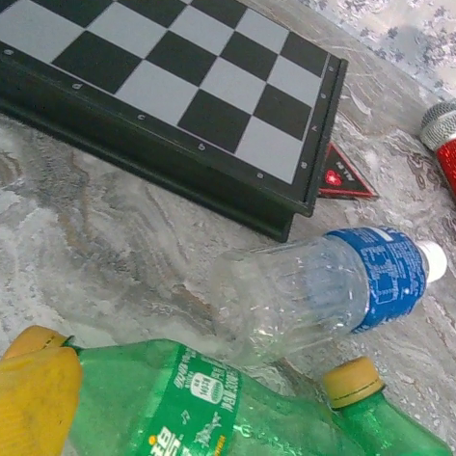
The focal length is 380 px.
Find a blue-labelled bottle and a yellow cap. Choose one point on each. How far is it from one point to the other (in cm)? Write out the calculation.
Blue-labelled bottle: pixel (283, 299), depth ≈ 18.6 cm
Yellow cap: pixel (350, 383), depth ≈ 19.8 cm
Difference across the image ≈ 5.9 cm
Depth difference = 19.8 - 18.6 = 1.2 cm
Straight-line distance = √(difference across the image² + depth difference²) = √(5.9² + 1.2²) = 6.0 cm
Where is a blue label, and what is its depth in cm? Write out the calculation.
Location: (390, 257)
Opposite edges: (369, 227), (393, 318)
Apparent size = √((393 - 369)² + (318 - 227)²) = 94 px
Actual size ≈ 5.6 cm
Depth = focal length × actual size / apparent size = 380 × 5.6 / 94 = 22.6 cm
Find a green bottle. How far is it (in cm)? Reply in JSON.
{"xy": [383, 429], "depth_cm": 19.0}
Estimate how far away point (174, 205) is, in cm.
25.4
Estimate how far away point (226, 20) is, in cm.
30.0
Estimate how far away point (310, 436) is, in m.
0.168
